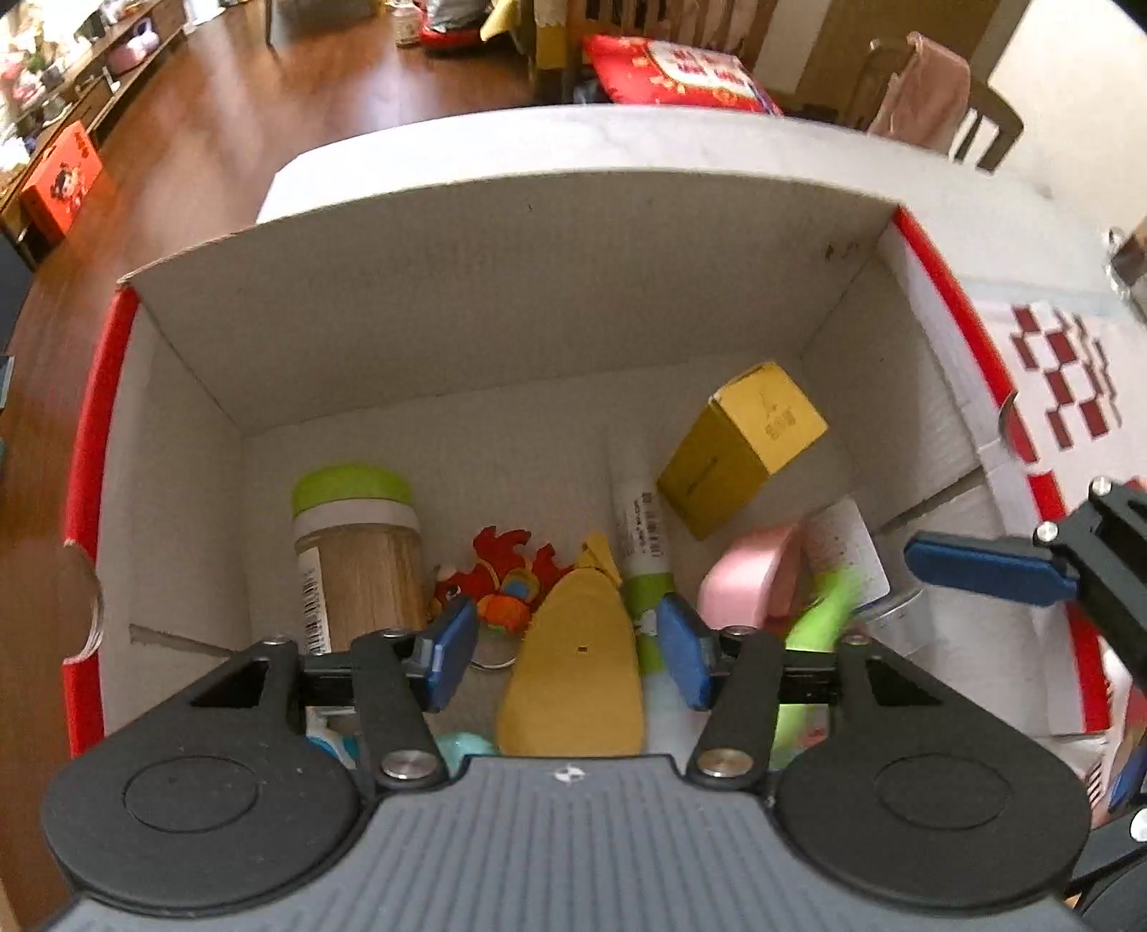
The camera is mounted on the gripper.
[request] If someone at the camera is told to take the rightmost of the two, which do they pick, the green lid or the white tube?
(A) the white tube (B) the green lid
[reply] (A) the white tube
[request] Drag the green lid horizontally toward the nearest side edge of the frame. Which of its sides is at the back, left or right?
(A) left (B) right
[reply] (B) right
